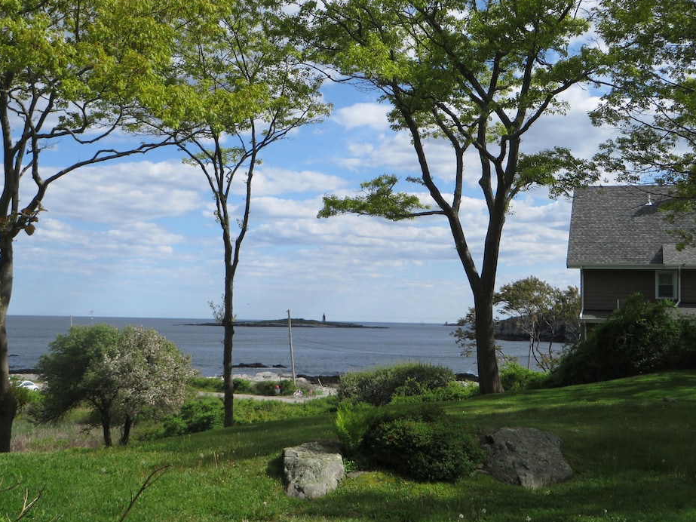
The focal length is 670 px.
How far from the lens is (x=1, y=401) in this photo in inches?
621

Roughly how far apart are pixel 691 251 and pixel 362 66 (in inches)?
818

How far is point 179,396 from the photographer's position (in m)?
29.6

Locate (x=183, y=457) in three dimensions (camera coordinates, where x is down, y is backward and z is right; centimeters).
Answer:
(330, -1131, -277)

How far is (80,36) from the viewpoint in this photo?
15729 mm

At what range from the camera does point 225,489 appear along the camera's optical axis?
9.20 metres

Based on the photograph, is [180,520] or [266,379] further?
[266,379]

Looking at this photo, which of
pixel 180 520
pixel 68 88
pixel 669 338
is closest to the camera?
pixel 180 520

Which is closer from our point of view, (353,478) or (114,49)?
(353,478)

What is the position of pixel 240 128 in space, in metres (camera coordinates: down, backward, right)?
(-4.41, -22.16, -3.58)

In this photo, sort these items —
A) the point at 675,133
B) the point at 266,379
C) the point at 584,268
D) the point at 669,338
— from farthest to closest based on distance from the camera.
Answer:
the point at 266,379 > the point at 584,268 > the point at 669,338 > the point at 675,133

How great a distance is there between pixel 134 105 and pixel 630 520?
14.2 meters

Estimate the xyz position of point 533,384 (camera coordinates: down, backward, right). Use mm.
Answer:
(4281, -23939, 6441)

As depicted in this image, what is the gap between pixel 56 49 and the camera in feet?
45.7

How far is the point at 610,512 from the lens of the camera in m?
8.95

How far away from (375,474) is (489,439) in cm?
221

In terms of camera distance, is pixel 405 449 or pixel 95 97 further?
pixel 95 97

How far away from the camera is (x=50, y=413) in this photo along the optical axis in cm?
2827

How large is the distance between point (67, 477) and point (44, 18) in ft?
32.0

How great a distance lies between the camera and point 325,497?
9214 millimetres

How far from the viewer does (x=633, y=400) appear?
630 inches

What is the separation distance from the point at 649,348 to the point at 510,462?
41.0ft

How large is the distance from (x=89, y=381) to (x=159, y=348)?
3.26 metres
